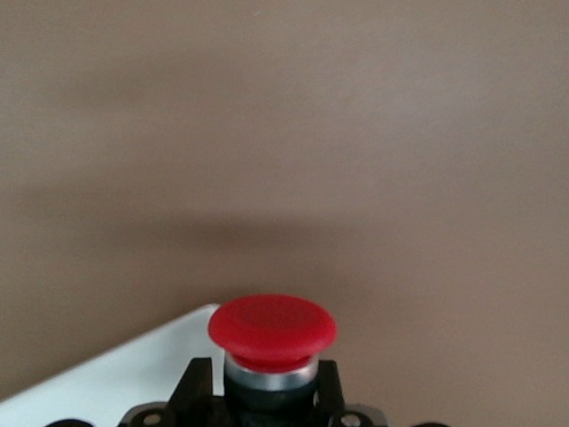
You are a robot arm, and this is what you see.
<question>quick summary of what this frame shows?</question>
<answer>A red mushroom-shaped knob with a silver collar on a black mount at the bottom of the frame, with a white panel to its left and a plain brownish surface behind.</answer>
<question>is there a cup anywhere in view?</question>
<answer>No, there's no cup in view.</answer>
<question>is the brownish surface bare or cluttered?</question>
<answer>bare, just soft shadows</answer>
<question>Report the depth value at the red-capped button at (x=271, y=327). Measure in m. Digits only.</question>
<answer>0.153</answer>
